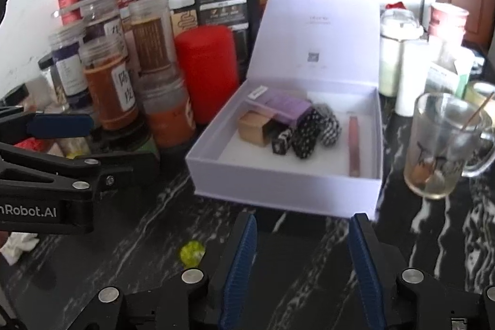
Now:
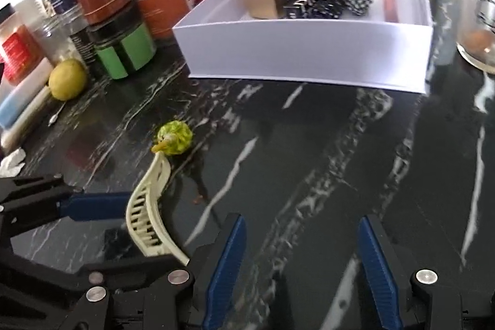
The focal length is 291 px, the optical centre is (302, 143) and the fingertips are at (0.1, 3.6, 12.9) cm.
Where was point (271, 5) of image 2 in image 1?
[259, 134]
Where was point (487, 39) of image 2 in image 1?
[427, 173]
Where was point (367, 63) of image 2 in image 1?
[334, 202]
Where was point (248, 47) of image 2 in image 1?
[244, 182]
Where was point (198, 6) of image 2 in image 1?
[201, 135]
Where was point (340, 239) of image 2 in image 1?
[316, 323]
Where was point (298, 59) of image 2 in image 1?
[282, 193]
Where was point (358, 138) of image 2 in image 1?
[326, 256]
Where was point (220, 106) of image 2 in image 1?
[224, 225]
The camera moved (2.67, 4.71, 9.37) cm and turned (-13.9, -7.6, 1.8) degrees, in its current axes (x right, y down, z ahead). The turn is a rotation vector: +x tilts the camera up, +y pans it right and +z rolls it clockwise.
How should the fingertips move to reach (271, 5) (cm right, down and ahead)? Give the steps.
Match in image 1: (259, 134)
Lens distortion: too large to triangulate
Depth by eye ≈ 30.3 cm
Right of the camera ≈ -3.5 cm
Down from the camera ≈ -15.6 cm
From the fingertips = (right, down, depth) - fingertips = (-3.5, -15.6, 30.3) - (0.1, 3.6, 12.9) = (-3.6, -19.2, 17.4) cm
If I closed now, would that point be between the fingertips? no
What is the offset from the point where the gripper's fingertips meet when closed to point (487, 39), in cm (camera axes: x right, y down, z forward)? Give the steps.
Match in image 1: (427, 173)
Lens distortion: too large to triangulate
Depth by eye ≈ 20.1 cm
Right of the camera ≈ 15.8 cm
Down from the camera ≈ -8.9 cm
From the fingertips = (right, down, depth) - fingertips = (15.8, -8.9, 20.1) - (0.1, 3.6, 12.9) = (15.7, -12.5, 7.2) cm
If I closed now, would that point be between the fingertips? no
